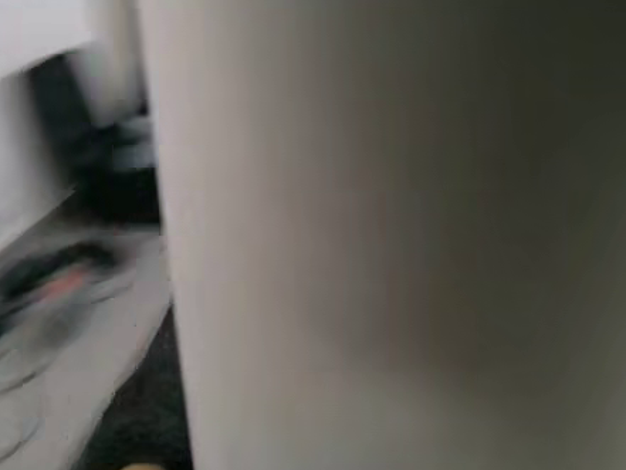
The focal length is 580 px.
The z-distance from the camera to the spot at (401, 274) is 4.9cm.
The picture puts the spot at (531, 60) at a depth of 4.2cm.
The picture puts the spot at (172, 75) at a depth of 5.2cm.
